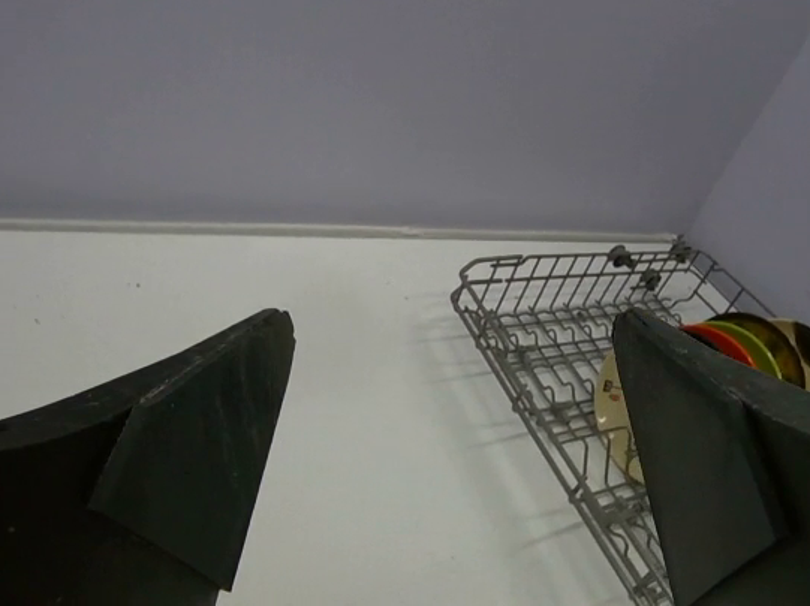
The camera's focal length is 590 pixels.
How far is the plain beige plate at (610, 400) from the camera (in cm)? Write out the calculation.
True size ≈ 10.6 cm
Edges: (601, 370), (626, 473)
Size in the image = √((626 − 601)² + (473 − 370)²) = 106 px
Depth = focal length × true size / size in the image = 590 × 10.6 / 106 = 59.0 cm
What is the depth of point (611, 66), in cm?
80.4
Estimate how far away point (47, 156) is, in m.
0.600
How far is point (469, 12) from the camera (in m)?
0.677
